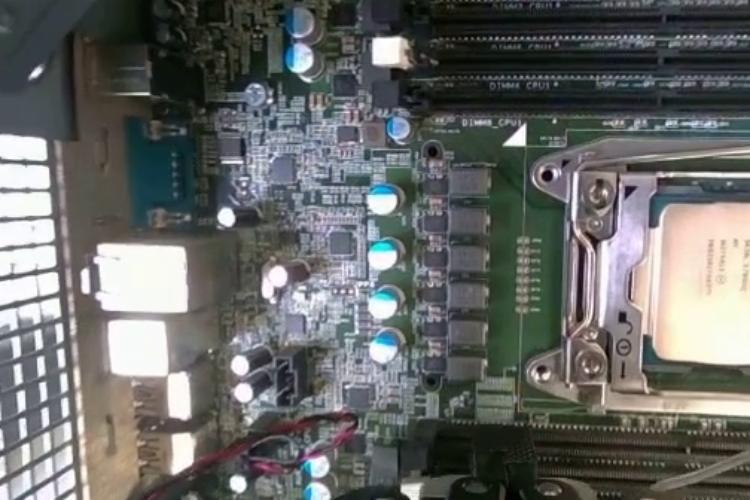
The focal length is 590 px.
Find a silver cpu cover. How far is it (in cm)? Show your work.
Position in the image: (740, 255)
Opposite edges: (723, 414), (731, 142)
Size in the image = sqrt((731 - 723)^2 + (414 - 142)^2) = 272 px
Actual size: about 7.4 cm
Distance = focal length * actual size / size in the image = 590 * 7.4 / 272 = 16.1 cm
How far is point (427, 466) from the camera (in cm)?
15.5
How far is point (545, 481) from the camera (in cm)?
12.4
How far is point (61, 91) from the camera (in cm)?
13.6
